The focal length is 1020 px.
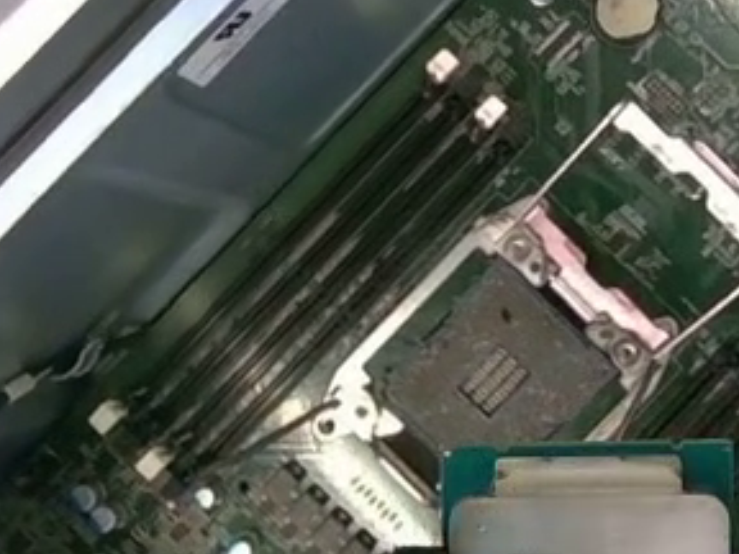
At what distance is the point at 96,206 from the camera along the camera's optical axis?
0.242m

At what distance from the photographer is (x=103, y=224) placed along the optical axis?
25.4 centimetres

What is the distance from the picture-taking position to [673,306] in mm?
309

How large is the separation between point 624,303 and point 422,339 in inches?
2.52

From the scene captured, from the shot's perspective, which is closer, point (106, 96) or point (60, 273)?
point (106, 96)

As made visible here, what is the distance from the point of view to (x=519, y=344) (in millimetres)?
315

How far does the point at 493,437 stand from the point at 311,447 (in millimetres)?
57

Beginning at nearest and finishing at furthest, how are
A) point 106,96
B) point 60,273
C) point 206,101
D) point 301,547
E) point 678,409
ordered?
point 106,96 < point 206,101 < point 60,273 < point 678,409 < point 301,547

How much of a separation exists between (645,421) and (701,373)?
0.076 ft

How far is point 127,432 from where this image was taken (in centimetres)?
32.2

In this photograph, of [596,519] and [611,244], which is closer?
[596,519]

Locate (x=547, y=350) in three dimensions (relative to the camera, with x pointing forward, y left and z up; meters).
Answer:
(0.313, -0.055, -0.023)

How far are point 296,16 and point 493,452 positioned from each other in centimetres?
12.2

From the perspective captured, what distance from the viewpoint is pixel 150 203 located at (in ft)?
0.870

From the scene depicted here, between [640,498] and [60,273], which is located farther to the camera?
[60,273]

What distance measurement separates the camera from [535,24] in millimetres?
317

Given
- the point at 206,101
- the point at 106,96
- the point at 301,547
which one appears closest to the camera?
the point at 106,96

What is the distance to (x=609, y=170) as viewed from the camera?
31.3cm

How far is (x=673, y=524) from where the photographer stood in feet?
0.505

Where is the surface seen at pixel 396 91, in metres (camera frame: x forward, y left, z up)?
(0.323, -0.009, 0.059)

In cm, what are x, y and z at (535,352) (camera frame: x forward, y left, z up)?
(31.4, -5.1, -2.3)

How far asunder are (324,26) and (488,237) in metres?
0.092

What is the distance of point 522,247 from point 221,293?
0.315 feet
